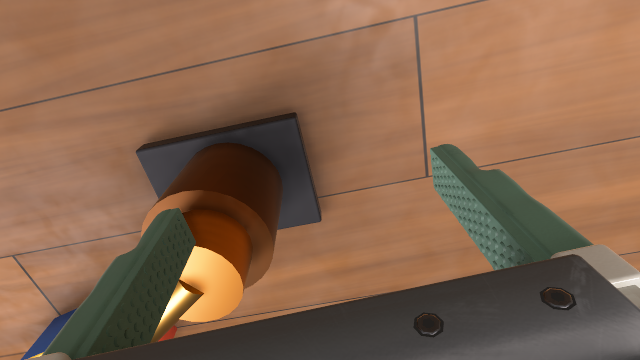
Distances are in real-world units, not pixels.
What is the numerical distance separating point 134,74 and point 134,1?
1.81 inches

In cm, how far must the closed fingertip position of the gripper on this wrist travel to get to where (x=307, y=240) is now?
15.9

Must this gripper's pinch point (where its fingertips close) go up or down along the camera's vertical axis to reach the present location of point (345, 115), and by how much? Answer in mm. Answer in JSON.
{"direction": "up", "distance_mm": 55}

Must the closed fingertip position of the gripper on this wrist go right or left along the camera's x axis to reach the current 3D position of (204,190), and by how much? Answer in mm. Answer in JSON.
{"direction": "left", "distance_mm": 56}

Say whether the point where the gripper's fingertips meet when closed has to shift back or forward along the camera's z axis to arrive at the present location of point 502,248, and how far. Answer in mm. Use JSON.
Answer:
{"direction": "back", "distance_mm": 59}

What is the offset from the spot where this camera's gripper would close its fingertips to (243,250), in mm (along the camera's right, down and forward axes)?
(-35, 30, 31)

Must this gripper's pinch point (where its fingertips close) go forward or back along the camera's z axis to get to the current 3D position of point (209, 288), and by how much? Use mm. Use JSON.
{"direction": "forward", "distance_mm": 21}

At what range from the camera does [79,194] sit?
280mm

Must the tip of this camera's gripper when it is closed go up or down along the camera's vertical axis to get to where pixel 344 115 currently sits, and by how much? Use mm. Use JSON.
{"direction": "up", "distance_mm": 55}

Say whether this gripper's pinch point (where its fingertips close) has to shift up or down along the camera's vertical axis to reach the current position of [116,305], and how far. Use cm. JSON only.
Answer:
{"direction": "down", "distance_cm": 2.9}

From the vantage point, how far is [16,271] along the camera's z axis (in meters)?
0.316

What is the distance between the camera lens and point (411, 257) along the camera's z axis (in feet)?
1.035

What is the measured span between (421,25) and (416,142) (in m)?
0.082

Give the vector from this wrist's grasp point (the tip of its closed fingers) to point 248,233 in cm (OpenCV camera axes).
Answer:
(-3.5, 2.3, 4.4)

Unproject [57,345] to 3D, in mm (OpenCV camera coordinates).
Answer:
(-69, 44, 91)

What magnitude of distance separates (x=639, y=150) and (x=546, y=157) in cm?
7.2

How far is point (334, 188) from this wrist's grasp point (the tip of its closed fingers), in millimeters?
130

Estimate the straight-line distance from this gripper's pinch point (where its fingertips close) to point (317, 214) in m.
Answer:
0.124

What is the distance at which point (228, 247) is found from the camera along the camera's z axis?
172mm

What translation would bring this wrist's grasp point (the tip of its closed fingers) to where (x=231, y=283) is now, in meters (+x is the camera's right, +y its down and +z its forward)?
(-0.039, 0.044, 0.020)
